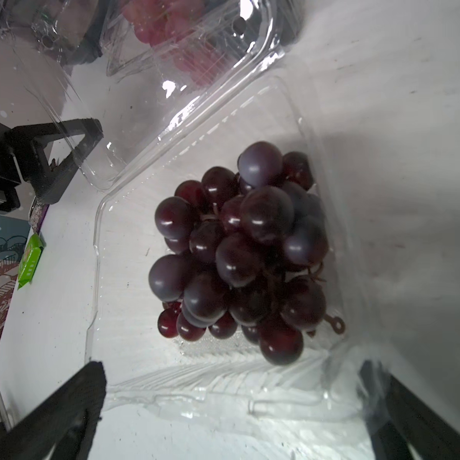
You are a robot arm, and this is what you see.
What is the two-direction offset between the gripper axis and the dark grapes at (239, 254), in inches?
Right by 0.1 inches and up by 1.3 inches.
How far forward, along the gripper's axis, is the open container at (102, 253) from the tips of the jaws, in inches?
Approx. 7.7 inches.
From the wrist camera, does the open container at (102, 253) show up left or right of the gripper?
Left.
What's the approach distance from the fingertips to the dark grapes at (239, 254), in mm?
Approx. 25 millimeters.
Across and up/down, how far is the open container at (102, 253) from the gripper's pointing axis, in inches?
Left by 6.1 inches and down by 2.9 inches.
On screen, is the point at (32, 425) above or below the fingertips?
Below.
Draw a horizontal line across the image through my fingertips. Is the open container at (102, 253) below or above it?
Above.
